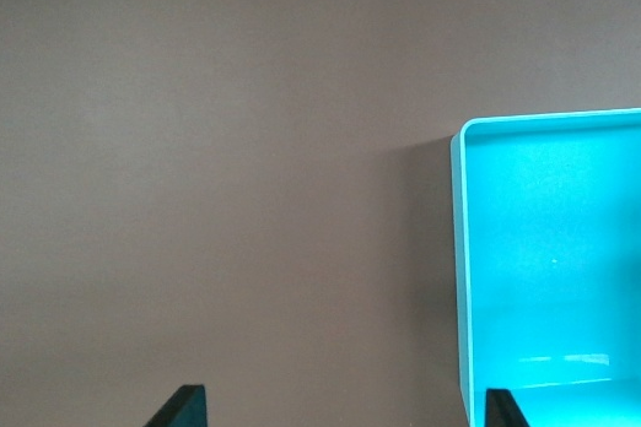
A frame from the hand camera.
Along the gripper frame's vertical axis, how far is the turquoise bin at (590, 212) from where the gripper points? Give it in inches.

Shift 1.3 inches up.

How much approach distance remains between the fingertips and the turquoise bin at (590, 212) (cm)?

The turquoise bin at (590, 212) is 36.7 centimeters ahead.

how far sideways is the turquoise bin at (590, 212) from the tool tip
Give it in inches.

9.7 inches right, roughly.

